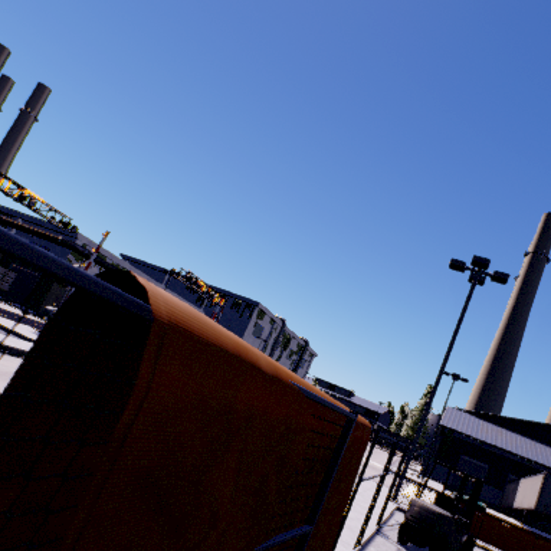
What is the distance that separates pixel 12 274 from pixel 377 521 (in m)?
53.6

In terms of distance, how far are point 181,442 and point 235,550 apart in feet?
2.71

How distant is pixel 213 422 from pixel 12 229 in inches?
2810

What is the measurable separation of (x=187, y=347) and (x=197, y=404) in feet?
0.50

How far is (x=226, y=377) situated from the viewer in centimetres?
108

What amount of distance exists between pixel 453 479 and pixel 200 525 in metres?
51.6

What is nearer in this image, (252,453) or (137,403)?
(137,403)

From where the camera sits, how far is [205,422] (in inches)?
40.3

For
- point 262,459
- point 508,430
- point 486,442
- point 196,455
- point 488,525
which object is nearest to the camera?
point 196,455

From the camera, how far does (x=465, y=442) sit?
45080mm

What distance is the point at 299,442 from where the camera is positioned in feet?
6.04

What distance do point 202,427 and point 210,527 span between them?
1.42 feet

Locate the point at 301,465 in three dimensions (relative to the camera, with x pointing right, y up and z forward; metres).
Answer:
(0.12, -0.88, 2.00)

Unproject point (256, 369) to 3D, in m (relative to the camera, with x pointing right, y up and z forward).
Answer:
(-0.05, -0.27, 1.26)

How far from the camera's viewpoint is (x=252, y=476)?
1.43 metres

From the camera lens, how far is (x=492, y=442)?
39499 millimetres

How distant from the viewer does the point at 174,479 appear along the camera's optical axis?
3.20 feet

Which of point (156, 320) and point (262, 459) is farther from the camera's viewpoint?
point (262, 459)

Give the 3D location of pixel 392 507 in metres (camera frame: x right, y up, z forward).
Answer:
(4.02, -8.11, 14.64)

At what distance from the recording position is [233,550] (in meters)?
1.50

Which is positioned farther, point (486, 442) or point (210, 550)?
point (486, 442)

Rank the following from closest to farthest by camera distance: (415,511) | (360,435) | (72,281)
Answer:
(72,281) → (360,435) → (415,511)

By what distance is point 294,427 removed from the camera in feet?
5.56
